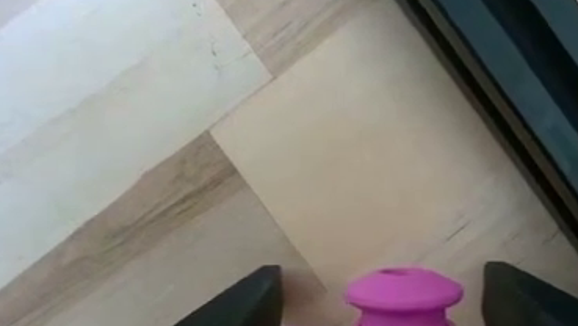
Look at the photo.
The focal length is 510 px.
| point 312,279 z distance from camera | 11.1 centimeters |
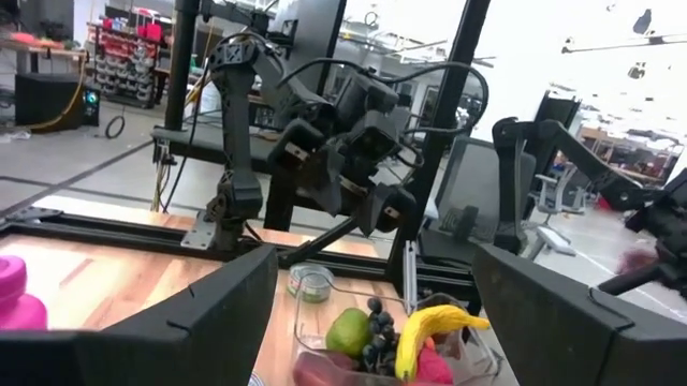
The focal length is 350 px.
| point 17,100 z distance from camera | 386.6 centimeters |
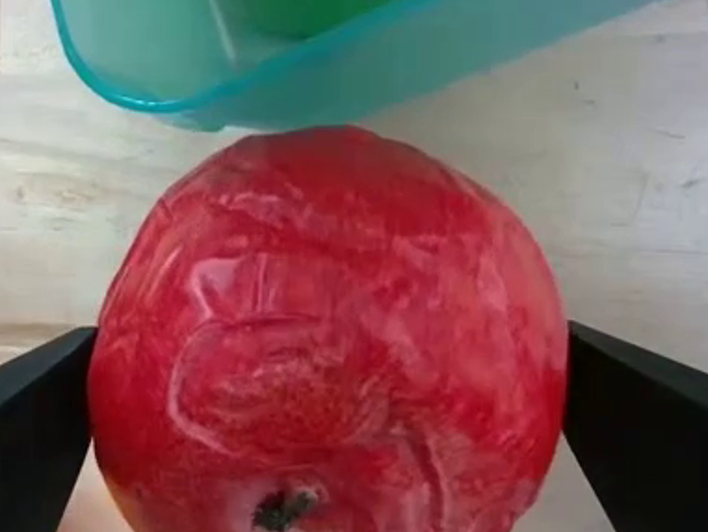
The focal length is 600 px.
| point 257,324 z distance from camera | 7.2 centimeters |
